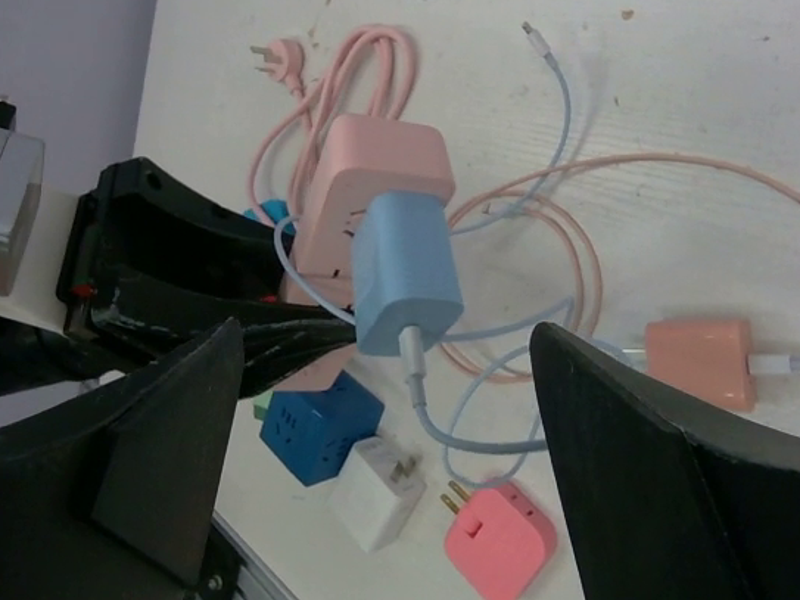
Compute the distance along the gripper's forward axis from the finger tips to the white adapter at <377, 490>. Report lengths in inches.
2.0 inches
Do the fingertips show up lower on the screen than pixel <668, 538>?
no
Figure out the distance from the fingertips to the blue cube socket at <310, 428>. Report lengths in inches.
10.6 inches
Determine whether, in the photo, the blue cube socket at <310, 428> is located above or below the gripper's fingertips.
below
